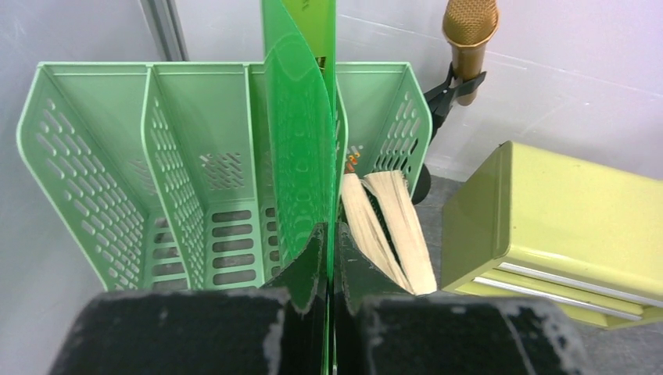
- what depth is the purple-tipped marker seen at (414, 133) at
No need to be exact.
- There isn't a purple-tipped marker in this view.
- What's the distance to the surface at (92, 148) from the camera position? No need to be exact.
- 34 cm
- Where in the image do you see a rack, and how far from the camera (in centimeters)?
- (102, 156), 36 cm
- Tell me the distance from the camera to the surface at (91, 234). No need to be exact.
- 32 cm
